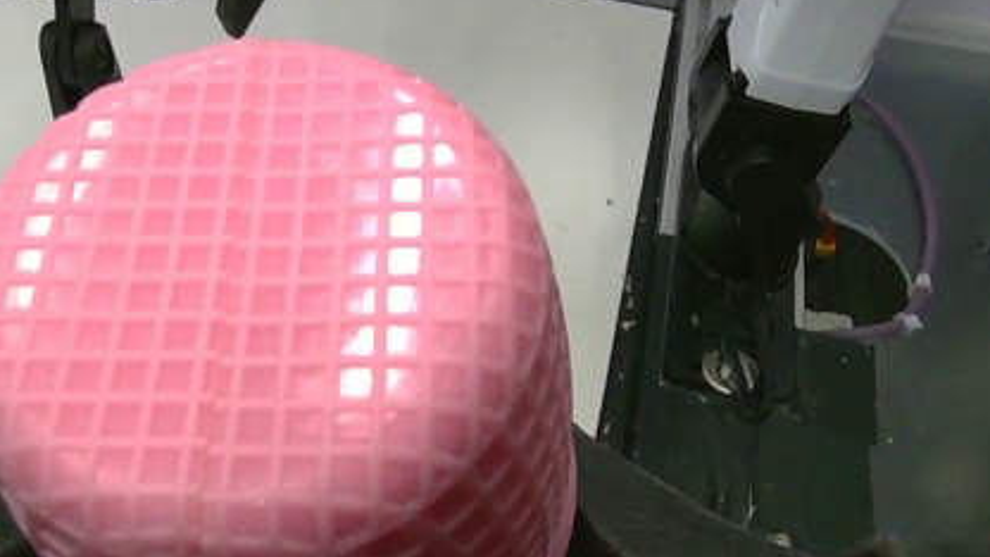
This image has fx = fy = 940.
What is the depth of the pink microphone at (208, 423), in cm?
6.6
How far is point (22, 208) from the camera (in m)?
0.069
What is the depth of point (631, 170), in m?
0.623
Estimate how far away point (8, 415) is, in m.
0.061
